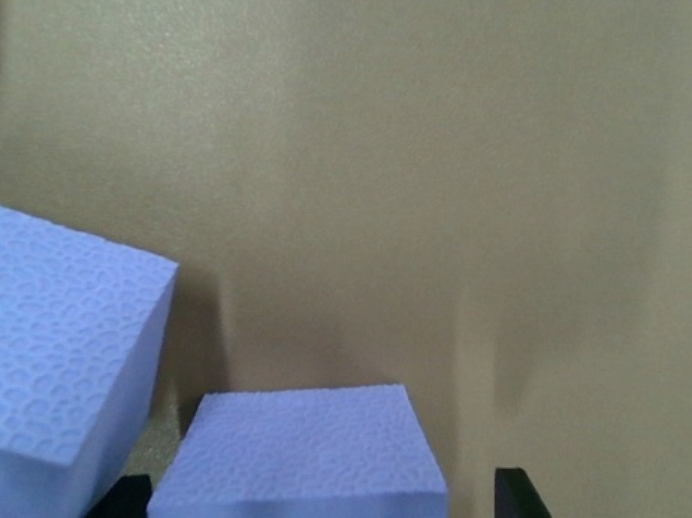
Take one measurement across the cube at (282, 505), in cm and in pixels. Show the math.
Actual size ≈ 5.8 cm
Edge pixels: (150, 505), (446, 505)
Size in the image = 446 - 150 = 296 px
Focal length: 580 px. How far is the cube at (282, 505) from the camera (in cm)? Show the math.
Distance from the camera = focal length × actual size / size in the image = 580 × 5.8 / 296 = 11.4 cm
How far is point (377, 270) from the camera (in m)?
0.17
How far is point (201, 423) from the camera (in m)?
0.15
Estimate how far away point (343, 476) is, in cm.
12.0
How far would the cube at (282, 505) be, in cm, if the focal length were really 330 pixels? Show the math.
Distance from the camera = focal length × actual size / size in the image = 330 × 5.8 / 296 = 6.5 cm
